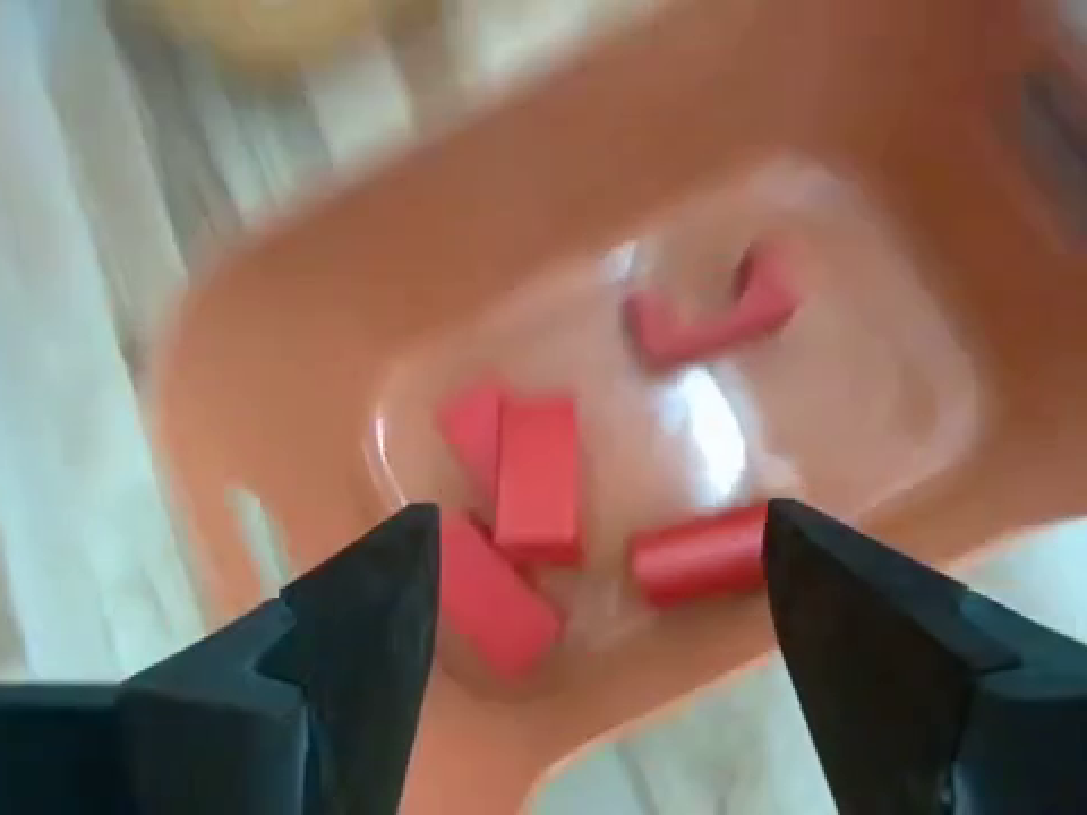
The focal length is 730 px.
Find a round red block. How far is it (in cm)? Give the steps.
Pixel: (691, 558)
Edges: (695, 522), (711, 595)
Size in the image = sqrt((711 - 695)^2 + (595 - 522)^2) = 75 px
Actual size: about 2.6 cm
Distance from the camera = focal length * actual size / size in the image = 730 * 2.6 / 75 = 25.3 cm
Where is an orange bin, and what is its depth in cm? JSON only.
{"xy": [990, 392], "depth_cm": 26.6}
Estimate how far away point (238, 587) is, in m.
0.200
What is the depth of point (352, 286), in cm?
25.8
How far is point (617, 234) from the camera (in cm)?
29.9
